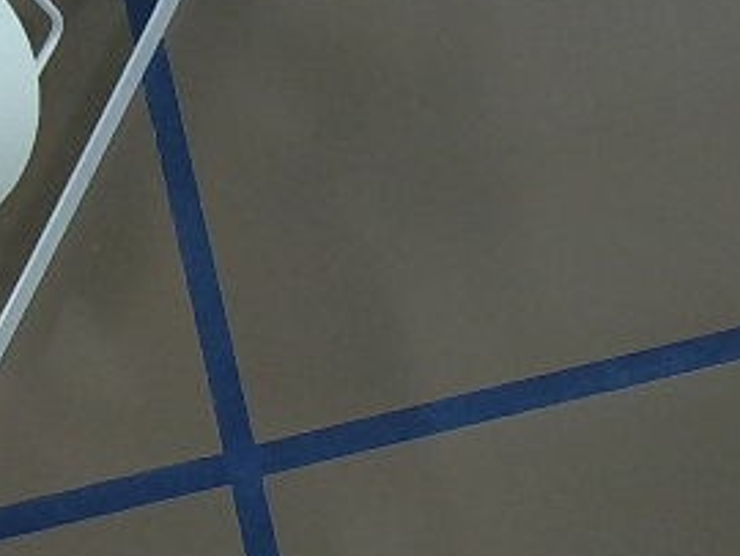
Query: how far away is the cup rack at (47, 247) from the camera in this shot
Measure in cm. Round it.
Result: It's roughly 40 cm from the lens.
Query: how far away is the spot at pixel (486, 327) from the camera in this shot
Measure in cm. Round it.
Result: It's roughly 40 cm from the lens.
Query: how far away is the spot at pixel (275, 245) from the camera in this shot
Measure in cm. Round it.
Result: It's roughly 40 cm from the lens.
